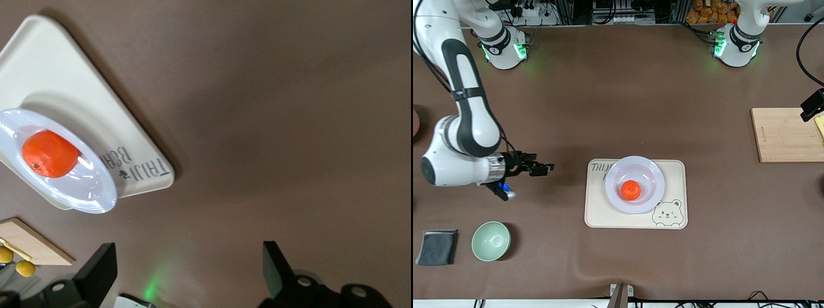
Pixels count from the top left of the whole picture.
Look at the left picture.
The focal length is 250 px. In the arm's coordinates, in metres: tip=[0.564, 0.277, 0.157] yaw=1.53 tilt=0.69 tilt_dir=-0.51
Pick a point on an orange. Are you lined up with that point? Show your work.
Orange: at (50, 154)
Where the gripper would land if it went straight down: (245, 120)
Gap right in the picture ≈ -0.268 m
Gap up in the picture ≈ -0.081 m
Picture right, in the arm's axes = (cos(yaw), sin(yaw)) = (cos(1.53), sin(1.53)) = (0.041, 0.999)
Picture up, in the arm's axes = (-sin(yaw), cos(yaw)) = (-0.999, 0.041)
Move = gap right × picture right + gap up × picture up = -0.268 × (0.041, 0.999) + (-0.081) × (-0.999, 0.041) = (0.070, -0.271) m
Target = tip + move = (0.564, 0.277) + (0.070, -0.271) = (0.634, 0.006) m
Length of the move = √(0.070² + (-0.271)²) = 0.280 m
Lined up (within 0.02 m)? 0.280 ≥ 0.02, so no
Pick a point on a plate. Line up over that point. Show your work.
Plate: at (96, 192)
Where the gripper would land if it went straight down: (245, 120)
Gap right in the picture ≈ -0.247 m
Gap up in the picture ≈ -0.190 m
Picture right, in the arm's axes = (cos(yaw), sin(yaw)) = (cos(1.53), sin(1.53)) = (0.041, 0.999)
Picture up, in the arm's axes = (-sin(yaw), cos(yaw)) = (-0.999, 0.041)
Move = gap right × picture right + gap up × picture up = -0.247 × (0.041, 0.999) + (-0.190) × (-0.999, 0.041) = (0.180, -0.255) m
Target = tip + move = (0.564, 0.277) + (0.180, -0.255) = (0.744, 0.022) m
Length of the move = √(0.180² + (-0.255)²) = 0.312 m
Lined up before moving (within 0.02 m)? 0.312 ≥ 0.02, so no
